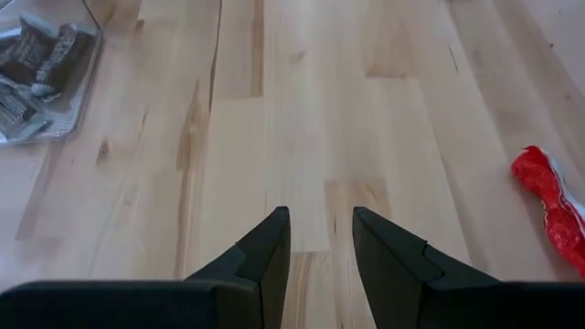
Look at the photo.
Which direction should the gripper move sideways to give the brown candies at (41, 68) a wide berth? Answer: right
To bring the red candy at (551, 209) into line with the stationary gripper, toward which side of the picture should it be moved? Answer: left
Moving the brown candies at (41, 68) toward the red candy at (551, 209): up or down, as seen in the picture? Answer: down
hey, quick one: if someone slid the brown candies at (41, 68) over to the red candy at (551, 209), would it be getting closer to the camera or farther from it? Answer: closer
